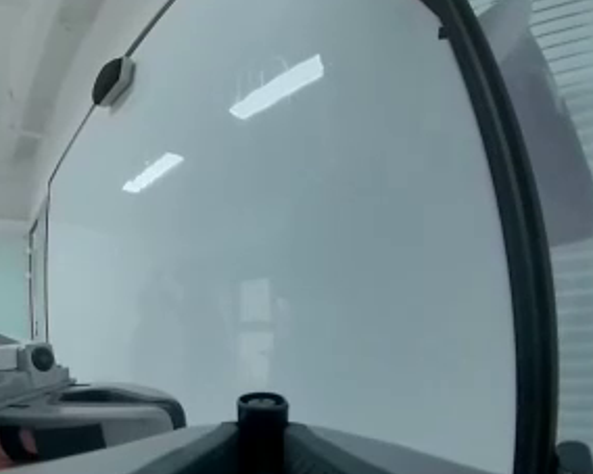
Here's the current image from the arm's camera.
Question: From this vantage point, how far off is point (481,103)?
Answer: About 0.161 metres from the camera.

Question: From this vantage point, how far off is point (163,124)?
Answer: About 0.392 metres from the camera.

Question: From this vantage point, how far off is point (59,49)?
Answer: About 2.153 metres from the camera.

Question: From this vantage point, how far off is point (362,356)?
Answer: About 0.196 metres from the camera.

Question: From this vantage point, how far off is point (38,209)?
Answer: About 2.960 metres from the camera.

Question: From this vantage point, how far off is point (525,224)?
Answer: About 0.143 metres from the camera.

